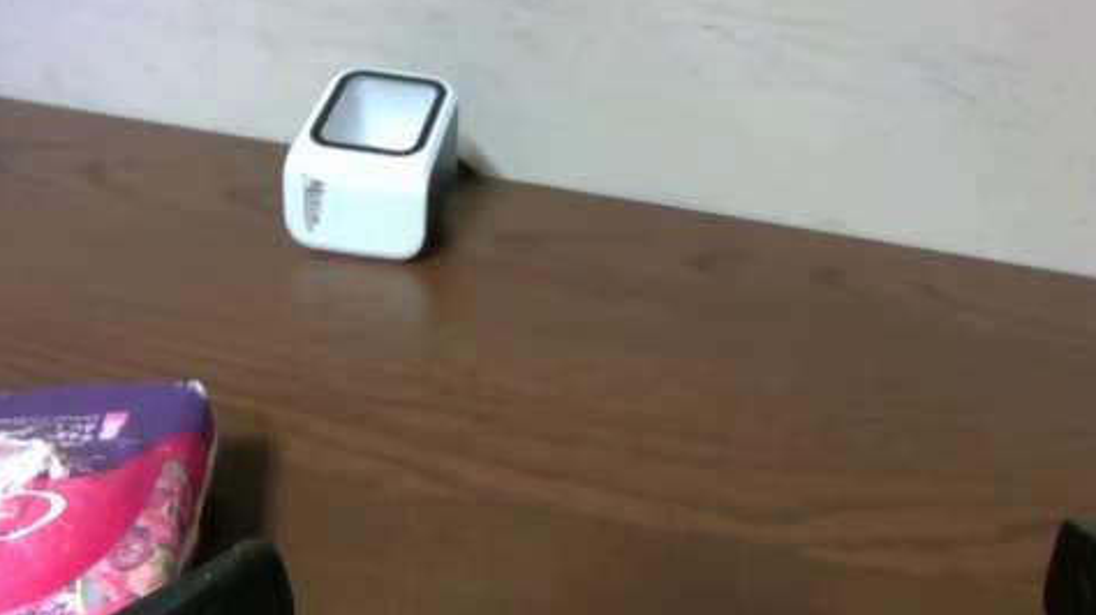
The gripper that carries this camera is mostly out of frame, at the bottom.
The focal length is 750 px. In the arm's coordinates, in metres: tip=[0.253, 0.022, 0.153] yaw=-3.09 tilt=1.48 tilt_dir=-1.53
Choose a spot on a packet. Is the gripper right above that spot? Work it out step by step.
Packet: at (49, 528)
Where the gripper would land: below the picture
Gap right in the picture: about -0.159 m
Gap up in the picture: about 0.087 m
Picture right, in the arm's axes = (cos(yaw), sin(yaw)) = (cos(-3.09), sin(-3.09)) = (-0.999, -0.052)
Picture up, in the arm's axes = (-sin(yaw), cos(yaw)) = (0.052, -0.999)
Move = gap right * picture right + gap up * picture up = -0.159 * (-0.999, -0.052) + 0.087 * (0.052, -0.999) = (0.163, -0.079) m
Goal = tip + move = (0.253, 0.022) + (0.163, -0.079) = (0.416, -0.057) m
Length of the move = sqrt(0.163^2 + (-0.079)^2) = 0.181 m
Lined up (within 0.02 m)? 0.181 >= 0.02, so no
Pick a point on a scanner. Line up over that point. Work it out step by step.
Scanner: at (371, 165)
Where the gripper would land: below the picture
Gap right in the picture: about -0.163 m
Gap up in the picture: about 0.376 m
Picture right, in the arm's axes = (cos(yaw), sin(yaw)) = (cos(-3.09), sin(-3.09)) = (-0.999, -0.052)
Picture up, in the arm's axes = (-sin(yaw), cos(yaw)) = (0.052, -0.999)
Move = gap right * picture right + gap up * picture up = -0.163 * (-0.999, -0.052) + 0.376 * (0.052, -0.999) = (0.182, -0.367) m
Goal = tip + move = (0.253, 0.022) + (0.182, -0.367) = (0.435, -0.345) m
Length of the move = sqrt(0.182^2 + (-0.367)^2) = 0.410 m
Lined up before moving (within 0.02 m)? 0.410 >= 0.02, so no
